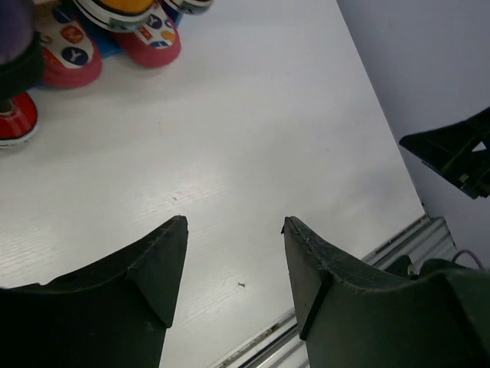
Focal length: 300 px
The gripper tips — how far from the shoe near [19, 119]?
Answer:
0.26 m
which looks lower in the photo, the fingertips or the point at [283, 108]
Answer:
the fingertips
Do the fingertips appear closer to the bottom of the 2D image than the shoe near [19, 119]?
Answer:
yes
